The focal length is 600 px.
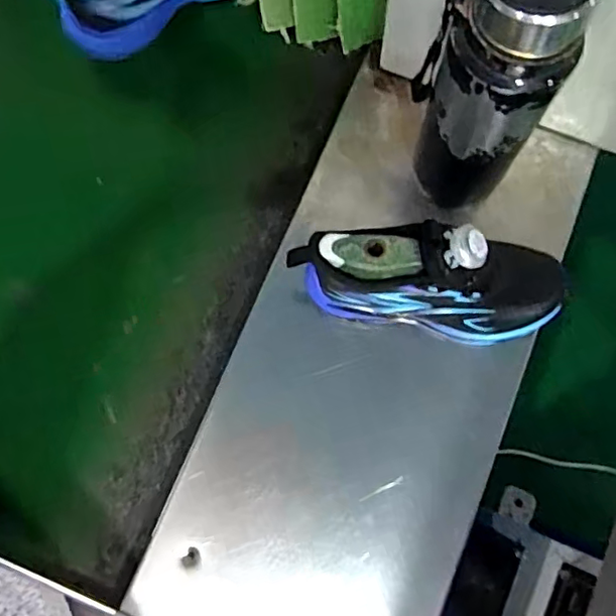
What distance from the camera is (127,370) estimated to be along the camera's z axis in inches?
21.79

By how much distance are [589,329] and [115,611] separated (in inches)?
40.46

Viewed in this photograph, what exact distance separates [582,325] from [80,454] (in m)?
1.01

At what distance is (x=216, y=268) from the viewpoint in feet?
1.86

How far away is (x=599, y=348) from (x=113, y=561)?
1.00m

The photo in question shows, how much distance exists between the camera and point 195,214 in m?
0.59

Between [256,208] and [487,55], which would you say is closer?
[487,55]

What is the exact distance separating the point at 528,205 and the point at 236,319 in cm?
29.1

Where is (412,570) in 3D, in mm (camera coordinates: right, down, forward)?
(84, 210, 481)

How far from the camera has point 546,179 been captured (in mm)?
548

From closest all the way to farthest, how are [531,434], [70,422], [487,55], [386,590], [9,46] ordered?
[487,55] → [386,590] → [70,422] → [9,46] → [531,434]

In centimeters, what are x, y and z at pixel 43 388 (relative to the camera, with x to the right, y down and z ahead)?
(-24.0, 7.3, 55.3)

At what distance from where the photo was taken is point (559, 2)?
0.32 m

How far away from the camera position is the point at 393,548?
0.49 m

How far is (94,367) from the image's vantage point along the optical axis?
0.56 meters

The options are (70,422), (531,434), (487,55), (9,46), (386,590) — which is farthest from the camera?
(531,434)

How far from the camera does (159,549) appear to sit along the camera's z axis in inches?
19.48

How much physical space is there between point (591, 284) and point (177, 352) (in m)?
0.96

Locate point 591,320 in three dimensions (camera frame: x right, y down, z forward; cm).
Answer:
(57.1, 2.4, 119.5)

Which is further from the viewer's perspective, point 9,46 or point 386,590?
point 9,46

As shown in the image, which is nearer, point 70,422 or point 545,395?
point 70,422

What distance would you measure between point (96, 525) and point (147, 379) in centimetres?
13.0

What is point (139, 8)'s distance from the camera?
1.833 feet
